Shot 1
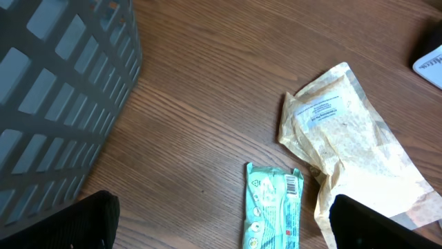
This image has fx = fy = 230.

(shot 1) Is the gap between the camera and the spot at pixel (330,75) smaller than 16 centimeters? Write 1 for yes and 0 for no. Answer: 0
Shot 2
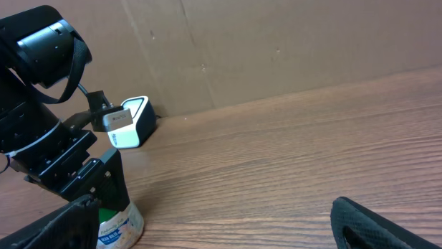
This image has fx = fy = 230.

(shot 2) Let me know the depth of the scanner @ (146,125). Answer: approx. 59.1 centimeters
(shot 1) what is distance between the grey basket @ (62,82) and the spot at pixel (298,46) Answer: approx. 33.2 centimeters
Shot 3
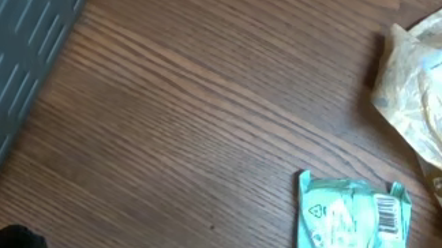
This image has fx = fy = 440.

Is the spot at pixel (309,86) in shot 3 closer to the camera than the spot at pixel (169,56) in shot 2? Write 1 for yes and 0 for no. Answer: 1
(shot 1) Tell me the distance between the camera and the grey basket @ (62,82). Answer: approx. 14.6 centimeters
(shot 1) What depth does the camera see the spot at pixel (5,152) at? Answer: approx. 12.1 centimeters
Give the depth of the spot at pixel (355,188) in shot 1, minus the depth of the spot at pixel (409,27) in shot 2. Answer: -21.1 centimeters
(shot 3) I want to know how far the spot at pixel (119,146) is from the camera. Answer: approx. 31.7 centimeters
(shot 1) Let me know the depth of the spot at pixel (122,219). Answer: approx. 28.9 centimeters
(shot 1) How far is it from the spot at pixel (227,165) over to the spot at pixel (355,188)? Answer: approx. 16.3 centimeters
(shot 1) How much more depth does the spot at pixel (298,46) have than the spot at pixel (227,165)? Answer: approx. 4.8 centimeters
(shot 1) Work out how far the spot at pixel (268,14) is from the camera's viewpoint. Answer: approx. 36.8 centimeters
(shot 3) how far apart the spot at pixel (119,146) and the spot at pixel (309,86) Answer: approx. 14.4 centimeters
